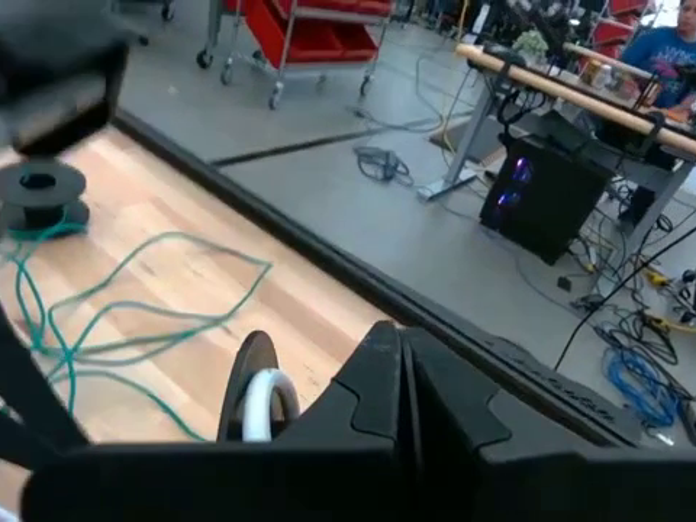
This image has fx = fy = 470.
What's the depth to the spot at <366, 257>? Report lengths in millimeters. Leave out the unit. 1903
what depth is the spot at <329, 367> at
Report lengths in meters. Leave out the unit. 0.353
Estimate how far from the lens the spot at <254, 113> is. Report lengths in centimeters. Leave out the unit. 284.8
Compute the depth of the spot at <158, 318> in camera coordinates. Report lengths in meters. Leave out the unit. 0.347
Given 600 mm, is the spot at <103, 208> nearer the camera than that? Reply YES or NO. YES
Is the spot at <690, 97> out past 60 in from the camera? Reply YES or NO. YES
